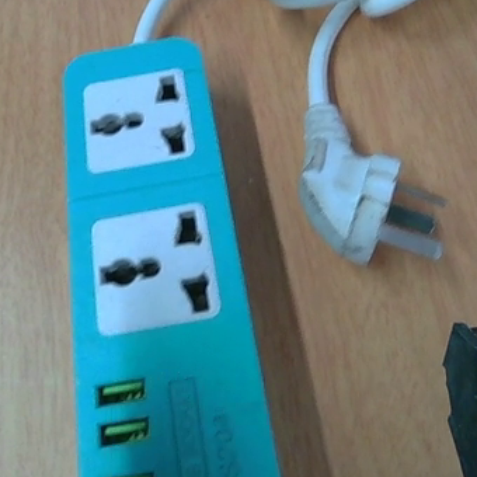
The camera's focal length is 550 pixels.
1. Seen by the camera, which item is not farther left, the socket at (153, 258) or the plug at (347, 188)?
The plug.
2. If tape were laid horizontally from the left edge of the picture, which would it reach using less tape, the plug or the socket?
The socket.
